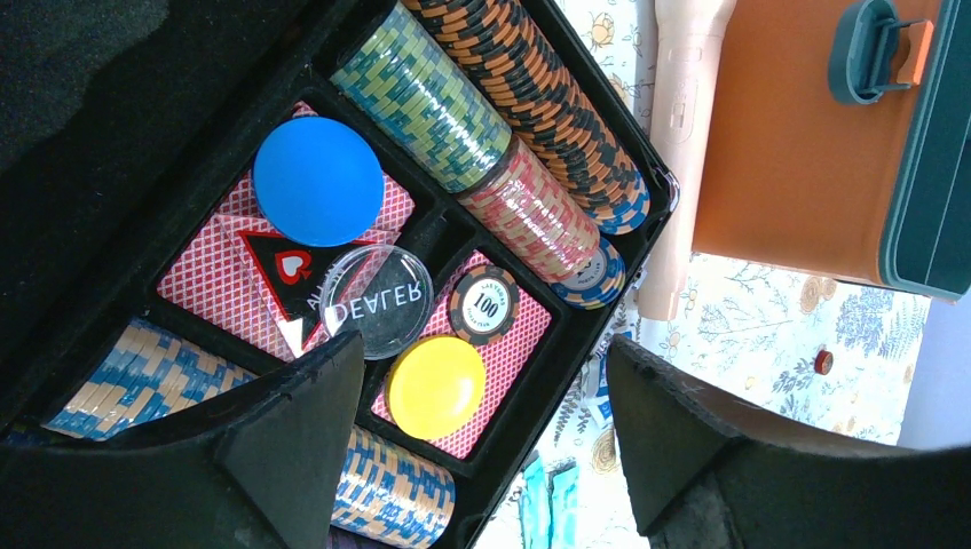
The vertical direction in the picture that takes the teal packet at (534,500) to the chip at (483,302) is up.
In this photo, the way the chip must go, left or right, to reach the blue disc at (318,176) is left.
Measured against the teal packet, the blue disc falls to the left in the image.
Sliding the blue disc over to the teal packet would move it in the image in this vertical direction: down.
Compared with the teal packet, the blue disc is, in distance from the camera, closer.
